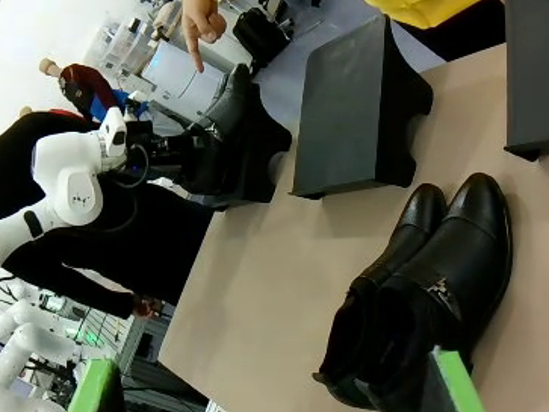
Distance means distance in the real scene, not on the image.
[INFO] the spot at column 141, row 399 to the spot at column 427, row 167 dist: 1.729 m
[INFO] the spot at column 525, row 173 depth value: 0.550 m
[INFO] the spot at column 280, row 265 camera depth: 0.933 m
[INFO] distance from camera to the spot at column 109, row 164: 0.996 m
